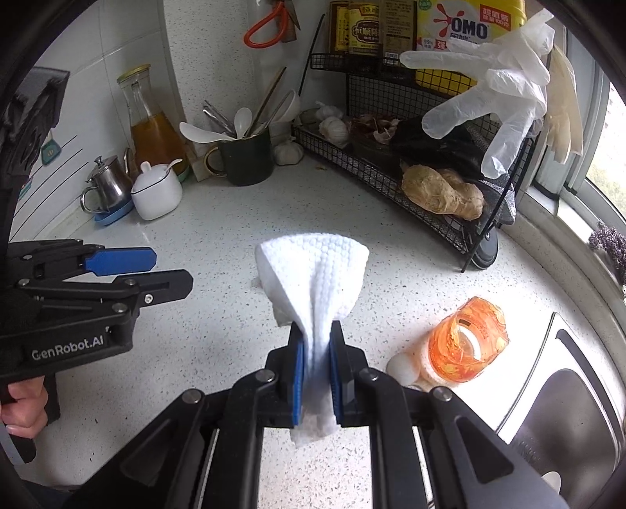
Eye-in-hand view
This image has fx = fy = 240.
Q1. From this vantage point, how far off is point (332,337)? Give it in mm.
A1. 100 mm.

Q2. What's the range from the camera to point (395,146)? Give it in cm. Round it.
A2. 25 cm.

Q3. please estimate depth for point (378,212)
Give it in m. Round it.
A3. 0.32 m.

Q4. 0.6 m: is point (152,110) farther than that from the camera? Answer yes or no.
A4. No.

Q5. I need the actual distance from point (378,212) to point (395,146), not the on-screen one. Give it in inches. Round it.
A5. 4 in.

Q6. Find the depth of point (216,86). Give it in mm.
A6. 307 mm.

